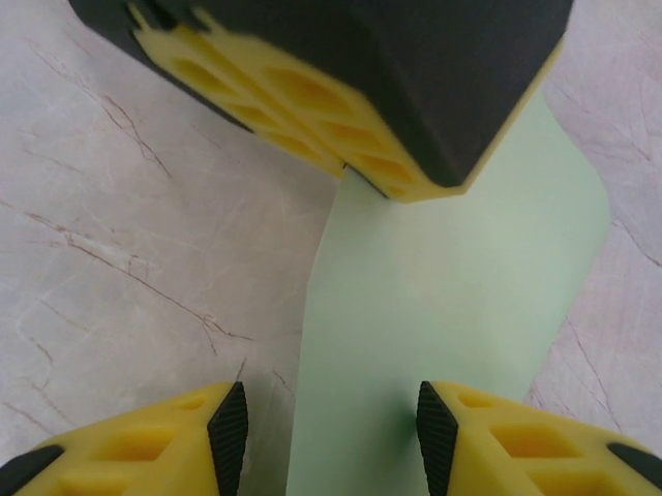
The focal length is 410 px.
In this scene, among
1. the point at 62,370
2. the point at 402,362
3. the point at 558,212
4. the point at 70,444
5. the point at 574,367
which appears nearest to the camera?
the point at 70,444

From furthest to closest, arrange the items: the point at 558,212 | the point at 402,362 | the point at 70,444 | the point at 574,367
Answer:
the point at 558,212 → the point at 574,367 → the point at 402,362 → the point at 70,444

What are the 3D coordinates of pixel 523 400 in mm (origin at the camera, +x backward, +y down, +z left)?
(-126, 47, -62)

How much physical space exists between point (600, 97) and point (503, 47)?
18.7cm

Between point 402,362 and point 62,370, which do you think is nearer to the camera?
point 62,370

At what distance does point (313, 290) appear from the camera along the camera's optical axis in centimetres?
11.2

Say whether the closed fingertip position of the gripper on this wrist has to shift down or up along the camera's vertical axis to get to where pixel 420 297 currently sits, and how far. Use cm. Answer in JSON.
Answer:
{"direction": "up", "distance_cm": 2.1}

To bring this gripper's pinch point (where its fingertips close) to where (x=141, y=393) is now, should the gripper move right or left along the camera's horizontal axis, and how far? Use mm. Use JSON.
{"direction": "left", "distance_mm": 46}

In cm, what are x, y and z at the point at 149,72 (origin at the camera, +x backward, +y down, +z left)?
(-12.7, -5.6, 5.6)

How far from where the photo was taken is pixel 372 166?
68 millimetres

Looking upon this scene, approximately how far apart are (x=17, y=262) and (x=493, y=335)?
0.444 ft

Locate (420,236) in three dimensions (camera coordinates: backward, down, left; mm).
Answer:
(-130, -4, -30)

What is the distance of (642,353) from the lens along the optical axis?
0.146m

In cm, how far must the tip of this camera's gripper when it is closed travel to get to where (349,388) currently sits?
1.6

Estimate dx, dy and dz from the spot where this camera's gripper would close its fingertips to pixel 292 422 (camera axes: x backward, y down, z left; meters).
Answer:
(-0.012, 0.010, 0.010)

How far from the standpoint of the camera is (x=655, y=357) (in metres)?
0.147

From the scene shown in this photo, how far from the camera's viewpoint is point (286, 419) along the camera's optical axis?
0.344 ft

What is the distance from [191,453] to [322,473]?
0.166ft

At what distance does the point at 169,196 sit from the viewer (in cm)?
11.6

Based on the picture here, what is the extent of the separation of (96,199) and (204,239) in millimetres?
30

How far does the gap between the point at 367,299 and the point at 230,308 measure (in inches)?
1.51

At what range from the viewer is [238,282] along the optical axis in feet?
0.371

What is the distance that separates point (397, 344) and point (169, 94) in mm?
103

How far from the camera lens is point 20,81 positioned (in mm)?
115

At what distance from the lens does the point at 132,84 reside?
4.89 inches

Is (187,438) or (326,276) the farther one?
(326,276)

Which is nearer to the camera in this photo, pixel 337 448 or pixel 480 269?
pixel 337 448
